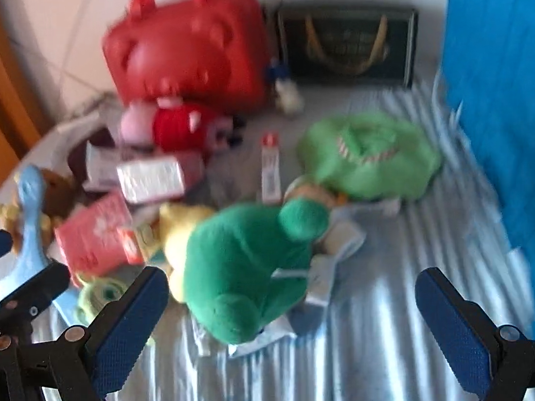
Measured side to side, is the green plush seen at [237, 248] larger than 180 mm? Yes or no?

no

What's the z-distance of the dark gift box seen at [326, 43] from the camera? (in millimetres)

Depth: 528 mm.

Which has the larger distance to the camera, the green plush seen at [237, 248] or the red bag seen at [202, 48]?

The red bag.

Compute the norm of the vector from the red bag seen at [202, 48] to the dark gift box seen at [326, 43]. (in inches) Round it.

My estimate is 9 in.

